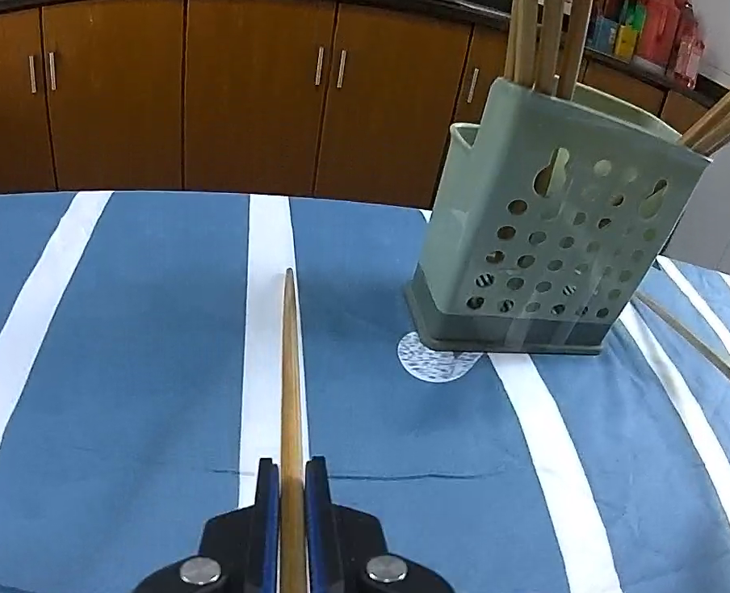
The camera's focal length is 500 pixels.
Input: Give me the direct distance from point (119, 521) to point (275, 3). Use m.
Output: A string stretched from point (119, 521) to point (275, 3) would measure 1.254 meters.
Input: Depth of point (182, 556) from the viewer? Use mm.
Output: Point (182, 556) sits 147 millimeters from the camera.
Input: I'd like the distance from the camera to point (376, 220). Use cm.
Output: The range from the camera to point (376, 220) is 36.0 centimeters.
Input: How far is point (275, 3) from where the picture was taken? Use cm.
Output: The estimated depth of point (275, 3) from the camera is 108.6 centimeters.
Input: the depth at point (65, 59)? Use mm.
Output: The camera sees point (65, 59) at a depth of 1013 millimeters.
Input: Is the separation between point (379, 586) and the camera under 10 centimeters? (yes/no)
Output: yes
